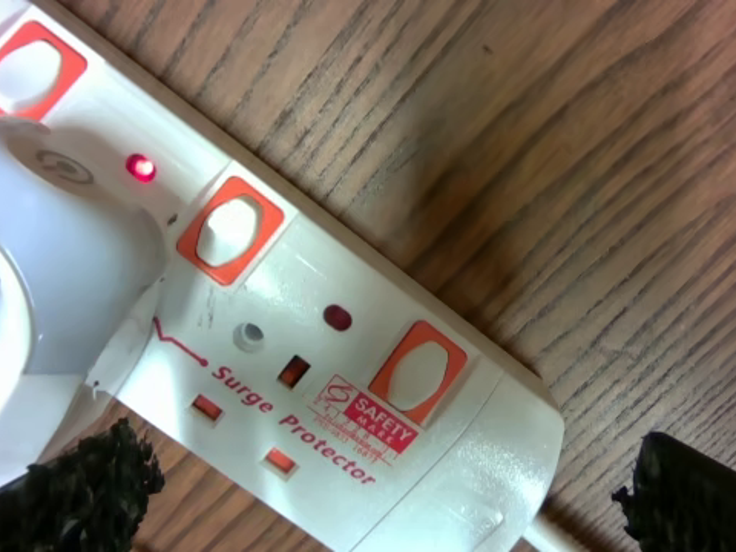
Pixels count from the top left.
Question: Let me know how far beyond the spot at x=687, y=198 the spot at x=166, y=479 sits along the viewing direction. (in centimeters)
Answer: The spot at x=166, y=479 is farther by 4.0 centimeters.

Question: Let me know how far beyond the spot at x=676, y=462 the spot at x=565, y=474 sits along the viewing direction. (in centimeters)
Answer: The spot at x=565, y=474 is farther by 6.5 centimeters.

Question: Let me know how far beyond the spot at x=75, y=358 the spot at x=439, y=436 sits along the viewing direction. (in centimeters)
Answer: The spot at x=439, y=436 is farther by 2.6 centimeters.

